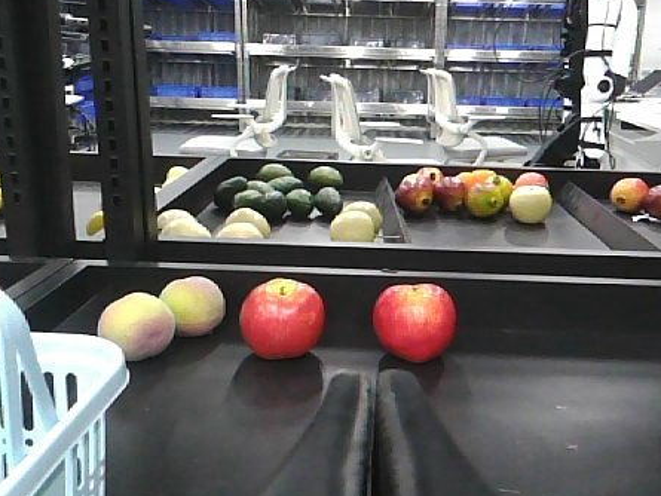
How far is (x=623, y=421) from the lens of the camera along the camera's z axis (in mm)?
712

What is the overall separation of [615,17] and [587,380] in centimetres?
177.7

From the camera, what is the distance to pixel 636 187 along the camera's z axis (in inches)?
59.45

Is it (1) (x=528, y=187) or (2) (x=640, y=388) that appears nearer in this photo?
(2) (x=640, y=388)

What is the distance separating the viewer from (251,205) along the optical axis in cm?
142.7

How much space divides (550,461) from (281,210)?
879 mm

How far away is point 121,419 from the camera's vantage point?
0.724 meters

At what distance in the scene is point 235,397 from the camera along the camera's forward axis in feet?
2.516

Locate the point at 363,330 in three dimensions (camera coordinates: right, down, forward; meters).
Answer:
(0.041, 0.105, 0.936)

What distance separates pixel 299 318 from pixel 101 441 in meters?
0.346

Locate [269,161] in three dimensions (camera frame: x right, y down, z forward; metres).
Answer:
(-0.144, -0.205, 1.742)

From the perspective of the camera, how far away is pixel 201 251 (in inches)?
41.73

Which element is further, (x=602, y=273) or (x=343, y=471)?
(x=602, y=273)

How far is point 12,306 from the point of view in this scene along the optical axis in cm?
38.3

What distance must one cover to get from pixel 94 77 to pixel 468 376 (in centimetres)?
58.3

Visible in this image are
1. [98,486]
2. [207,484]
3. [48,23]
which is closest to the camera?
[98,486]

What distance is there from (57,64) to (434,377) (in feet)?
2.077

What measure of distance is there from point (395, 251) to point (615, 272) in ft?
1.015

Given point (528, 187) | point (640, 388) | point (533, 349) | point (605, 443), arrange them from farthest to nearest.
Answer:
point (528, 187) → point (533, 349) → point (640, 388) → point (605, 443)

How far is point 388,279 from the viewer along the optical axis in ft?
3.061

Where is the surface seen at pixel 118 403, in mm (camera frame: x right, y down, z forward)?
(-212, 156, 756)

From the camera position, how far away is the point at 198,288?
903 mm

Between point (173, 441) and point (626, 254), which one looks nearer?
point (173, 441)
